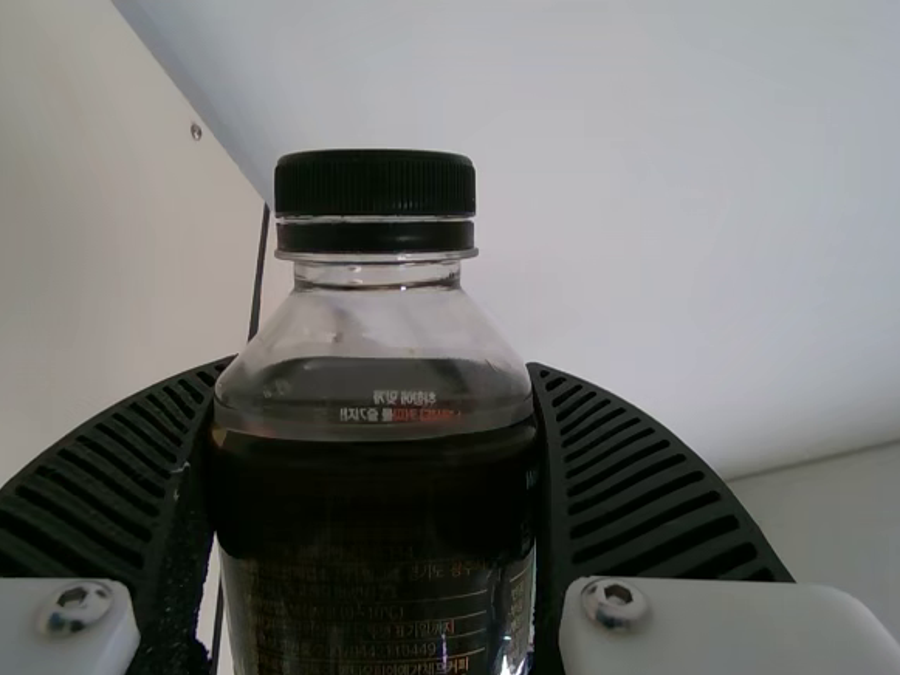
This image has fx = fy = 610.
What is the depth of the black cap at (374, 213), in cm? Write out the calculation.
Physical size ≈ 1.6 cm
Edges: (374, 150), (374, 251)
Size in pixels = 251 − 150 = 101 px
Depth = focal length × physical size ÷ size in pixels = 610 × 1.6 ÷ 101 = 9.7 cm
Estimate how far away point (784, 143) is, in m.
0.586
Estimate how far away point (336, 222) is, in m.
0.100
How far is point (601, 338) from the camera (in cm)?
94.9
